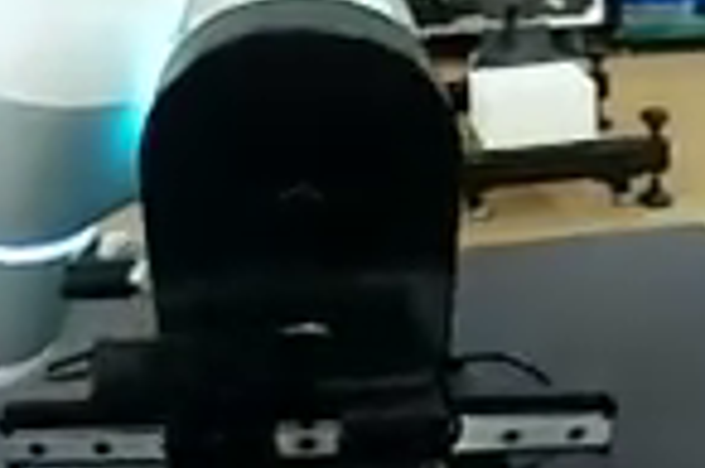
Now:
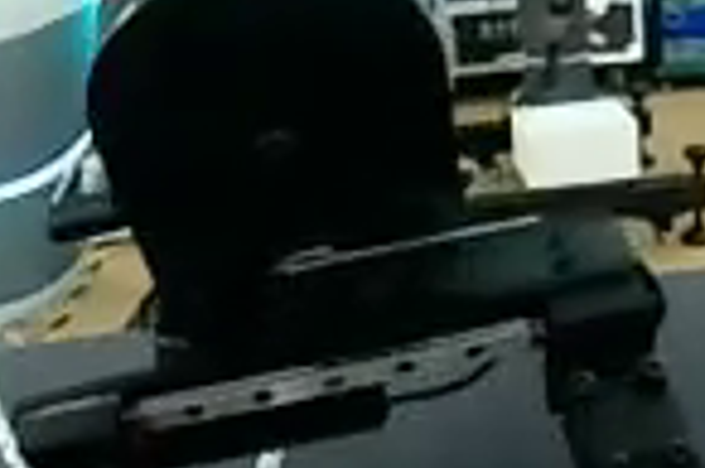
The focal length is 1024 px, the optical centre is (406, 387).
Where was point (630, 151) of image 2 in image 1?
[587, 114]
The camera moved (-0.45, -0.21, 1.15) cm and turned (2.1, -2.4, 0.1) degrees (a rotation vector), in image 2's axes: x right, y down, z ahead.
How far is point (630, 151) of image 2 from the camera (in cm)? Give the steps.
Same point in image 1: (587, 114)
Lens distortion: too large to triangulate
Depth by eye ≈ 213.0 cm
